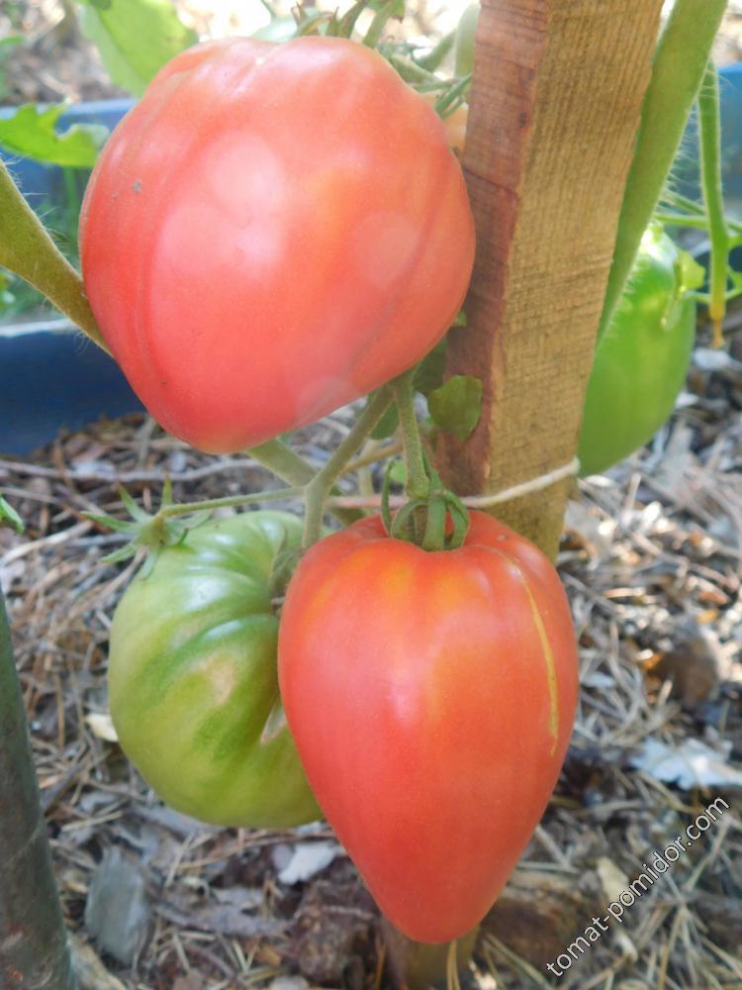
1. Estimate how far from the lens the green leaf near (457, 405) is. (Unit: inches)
17.7 in
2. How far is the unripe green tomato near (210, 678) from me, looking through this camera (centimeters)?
48.9 cm
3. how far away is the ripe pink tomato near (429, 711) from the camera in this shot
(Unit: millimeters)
394 mm
